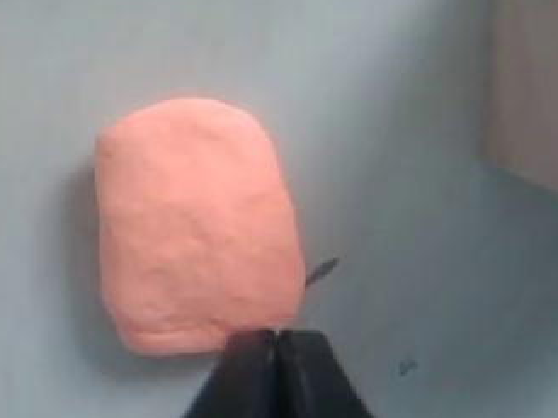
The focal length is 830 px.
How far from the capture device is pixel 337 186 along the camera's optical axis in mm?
190

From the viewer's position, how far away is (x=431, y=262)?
19.7cm

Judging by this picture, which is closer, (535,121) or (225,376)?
(225,376)

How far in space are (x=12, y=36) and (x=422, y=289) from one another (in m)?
0.108

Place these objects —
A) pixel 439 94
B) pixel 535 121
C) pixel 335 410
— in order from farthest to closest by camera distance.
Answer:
pixel 439 94 → pixel 535 121 → pixel 335 410

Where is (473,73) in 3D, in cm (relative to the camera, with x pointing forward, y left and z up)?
(18.9, -4.4, 3.1)

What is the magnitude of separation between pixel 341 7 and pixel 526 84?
0.043m

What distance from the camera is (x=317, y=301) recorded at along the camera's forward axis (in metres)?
0.195

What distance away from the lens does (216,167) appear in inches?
6.82

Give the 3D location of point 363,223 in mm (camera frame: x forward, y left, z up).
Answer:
(193, -19, -3)

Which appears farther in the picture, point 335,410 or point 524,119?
point 524,119

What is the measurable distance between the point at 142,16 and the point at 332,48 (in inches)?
1.65

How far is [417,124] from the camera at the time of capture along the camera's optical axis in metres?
0.190

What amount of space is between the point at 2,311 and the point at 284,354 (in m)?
0.100

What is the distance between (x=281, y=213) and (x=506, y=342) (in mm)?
67

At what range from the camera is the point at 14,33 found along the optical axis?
0.571 ft

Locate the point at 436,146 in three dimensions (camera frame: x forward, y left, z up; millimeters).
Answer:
(192, -36, 14)

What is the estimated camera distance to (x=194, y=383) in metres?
0.195

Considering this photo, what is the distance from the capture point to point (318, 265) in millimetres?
194

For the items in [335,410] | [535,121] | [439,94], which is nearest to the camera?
[335,410]

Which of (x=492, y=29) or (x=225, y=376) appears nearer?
(x=225, y=376)

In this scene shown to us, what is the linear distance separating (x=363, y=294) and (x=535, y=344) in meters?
0.045

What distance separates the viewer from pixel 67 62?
0.580 feet
